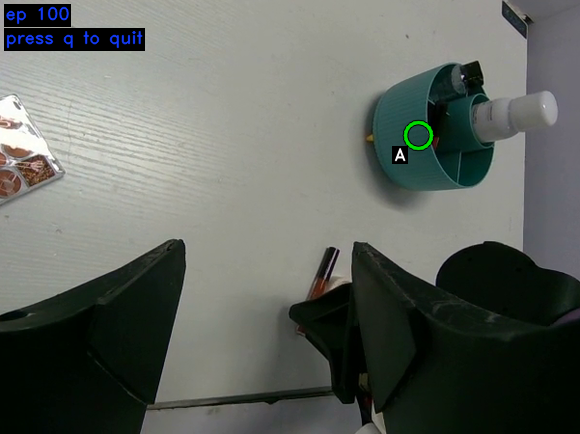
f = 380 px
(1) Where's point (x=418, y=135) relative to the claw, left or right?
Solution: right
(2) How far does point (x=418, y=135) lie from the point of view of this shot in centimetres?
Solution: 41.2 cm
